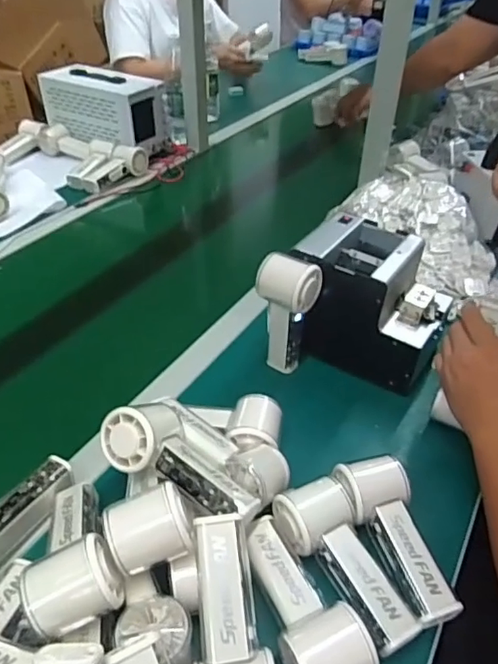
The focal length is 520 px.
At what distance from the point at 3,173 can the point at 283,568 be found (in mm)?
991

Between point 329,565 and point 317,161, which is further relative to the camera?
point 317,161

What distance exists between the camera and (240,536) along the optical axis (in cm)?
39.7

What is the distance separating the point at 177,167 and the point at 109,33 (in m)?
0.788

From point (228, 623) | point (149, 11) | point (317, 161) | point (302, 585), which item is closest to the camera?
point (228, 623)

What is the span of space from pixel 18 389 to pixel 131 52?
1.355m

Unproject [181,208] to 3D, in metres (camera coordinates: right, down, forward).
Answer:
(-0.175, -0.320, 1.389)

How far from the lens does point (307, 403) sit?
2.110 feet

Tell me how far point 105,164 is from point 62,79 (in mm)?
246

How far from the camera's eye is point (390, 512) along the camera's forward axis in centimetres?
47.0

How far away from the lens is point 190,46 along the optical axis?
1.146 m

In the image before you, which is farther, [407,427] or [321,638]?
[407,427]

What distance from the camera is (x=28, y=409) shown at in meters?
0.672

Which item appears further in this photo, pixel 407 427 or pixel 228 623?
pixel 407 427

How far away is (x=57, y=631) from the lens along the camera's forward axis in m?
0.384

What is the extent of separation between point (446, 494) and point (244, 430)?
0.224m

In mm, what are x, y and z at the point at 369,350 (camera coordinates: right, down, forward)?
(148, 24, 638)

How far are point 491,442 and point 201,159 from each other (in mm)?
1048

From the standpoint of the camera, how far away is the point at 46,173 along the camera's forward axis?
1.230 metres

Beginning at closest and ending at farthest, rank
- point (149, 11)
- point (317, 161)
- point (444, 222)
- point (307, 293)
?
point (307, 293)
point (444, 222)
point (317, 161)
point (149, 11)

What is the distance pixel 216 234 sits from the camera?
1.481m

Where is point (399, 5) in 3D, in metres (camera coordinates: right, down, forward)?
(0.255, -0.551, 0.917)

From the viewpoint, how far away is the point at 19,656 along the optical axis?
0.341 metres
